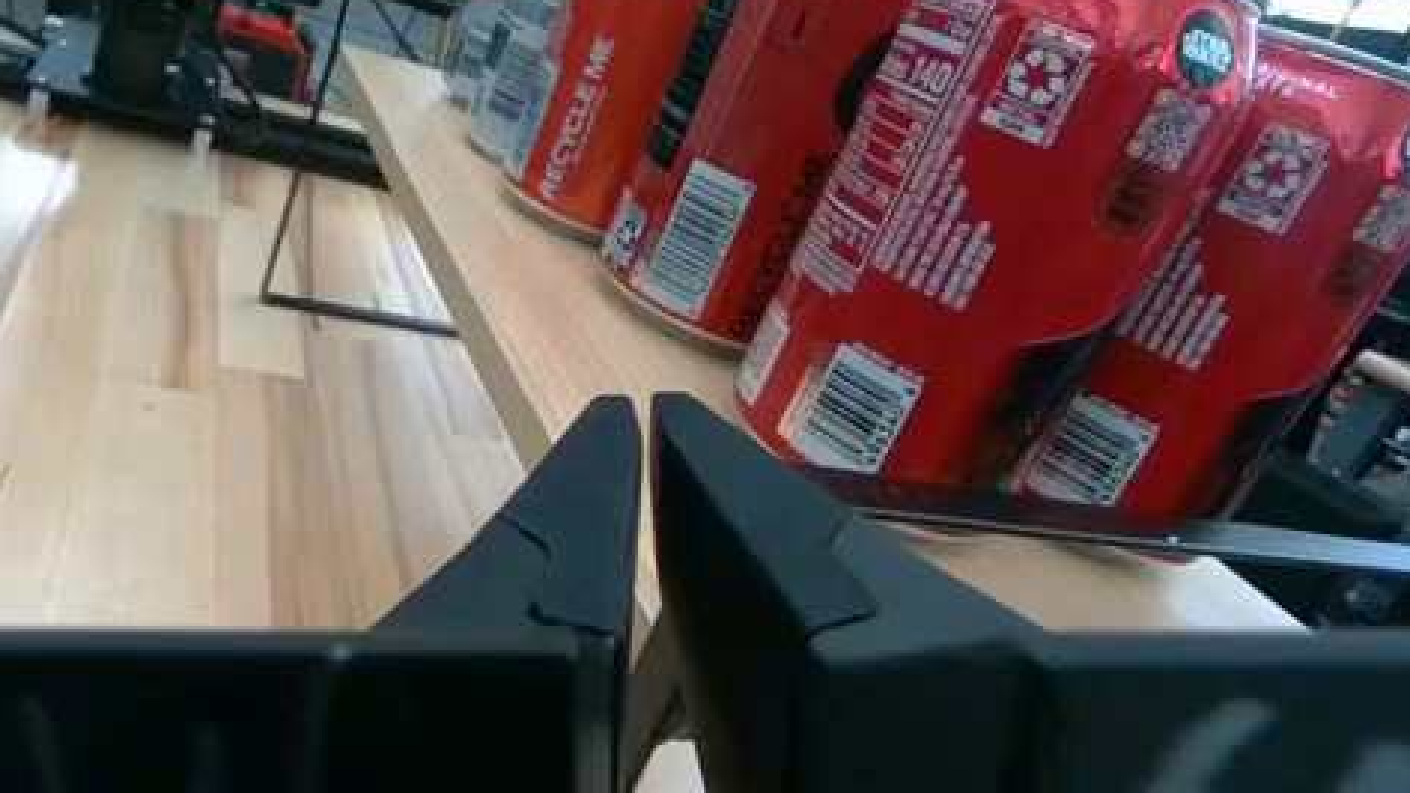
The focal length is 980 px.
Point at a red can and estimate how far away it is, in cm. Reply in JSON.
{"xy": [1059, 90], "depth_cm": 17.3}
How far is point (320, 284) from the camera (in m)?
0.572
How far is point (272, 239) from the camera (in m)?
0.606
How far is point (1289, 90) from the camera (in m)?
0.197
